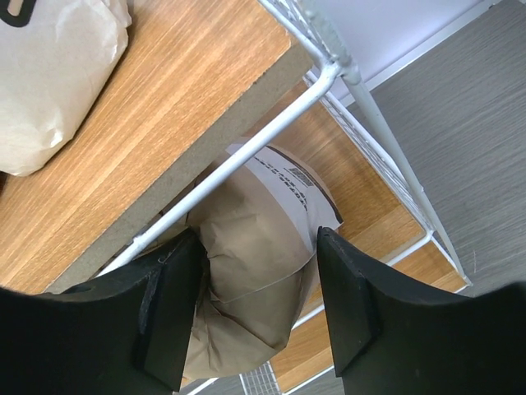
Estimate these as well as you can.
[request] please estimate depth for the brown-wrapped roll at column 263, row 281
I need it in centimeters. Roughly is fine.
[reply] 12 centimeters
